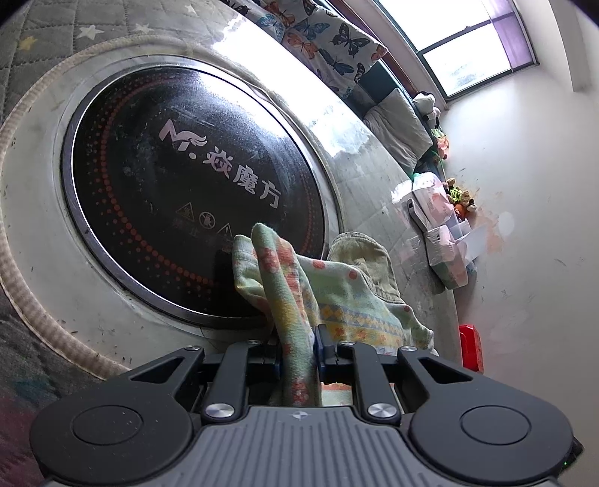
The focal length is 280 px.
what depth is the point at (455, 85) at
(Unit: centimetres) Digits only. 222.5
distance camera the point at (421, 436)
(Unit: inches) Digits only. 1.9
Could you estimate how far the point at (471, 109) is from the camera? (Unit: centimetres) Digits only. 216.1
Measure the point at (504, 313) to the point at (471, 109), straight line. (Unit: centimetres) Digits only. 209.7
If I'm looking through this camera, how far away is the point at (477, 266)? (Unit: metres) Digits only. 1.713
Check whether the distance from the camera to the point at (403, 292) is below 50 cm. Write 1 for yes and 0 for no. 1
